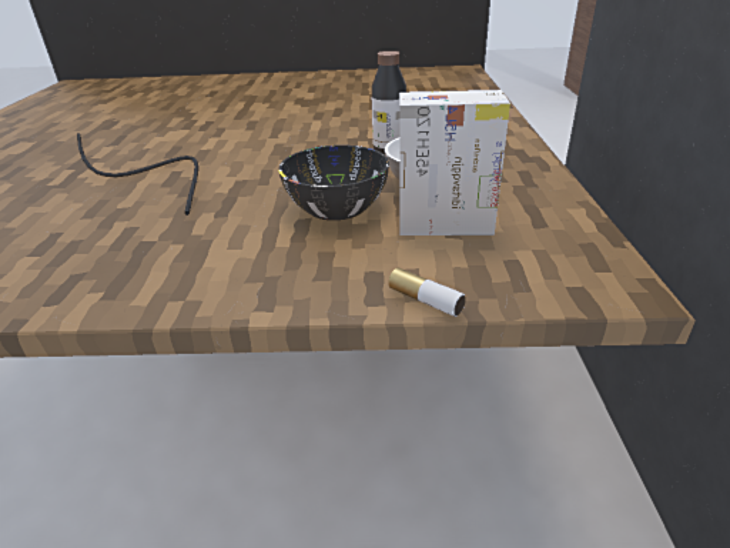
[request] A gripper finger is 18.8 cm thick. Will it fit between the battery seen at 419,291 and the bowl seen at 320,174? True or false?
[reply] False
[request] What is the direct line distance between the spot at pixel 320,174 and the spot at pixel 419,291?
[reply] About 27.5 cm
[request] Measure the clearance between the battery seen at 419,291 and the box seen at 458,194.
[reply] About 9.0 cm
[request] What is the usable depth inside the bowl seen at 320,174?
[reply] About 5.3 cm
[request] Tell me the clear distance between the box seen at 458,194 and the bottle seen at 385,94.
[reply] About 19.0 cm
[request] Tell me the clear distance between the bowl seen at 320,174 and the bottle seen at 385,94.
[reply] About 10.6 cm
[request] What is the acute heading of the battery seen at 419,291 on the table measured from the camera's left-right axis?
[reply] About 40°
